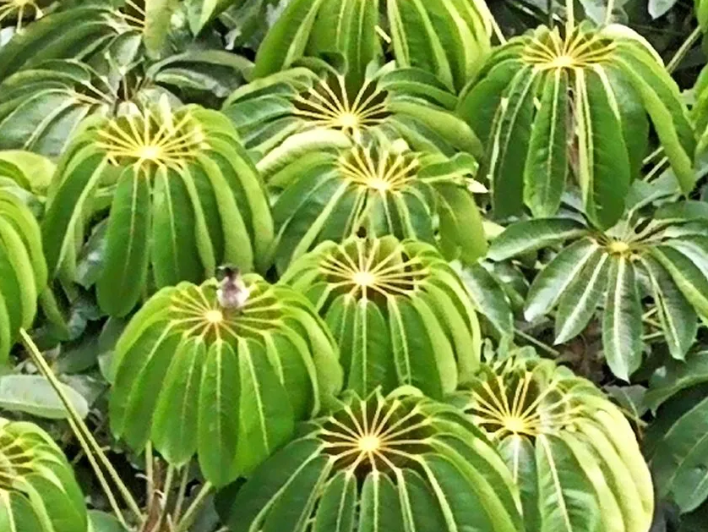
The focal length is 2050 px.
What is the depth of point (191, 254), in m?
4.213
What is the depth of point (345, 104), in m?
4.697
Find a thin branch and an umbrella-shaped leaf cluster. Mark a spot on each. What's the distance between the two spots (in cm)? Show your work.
Thin branch: at (87, 441), depth ≈ 437.5 cm
Umbrella-shaped leaf cluster: at (389, 517), depth ≈ 382.0 cm
Difference in the image plane ≈ 63.6 cm
Depth difference = 437.5 − 382.0 = 55.5 cm
Straight-line distance = √(difference in the image plane² + depth difference²) = √(63.6² + 55.5²) = 84.4 cm
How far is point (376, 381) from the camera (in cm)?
406.0
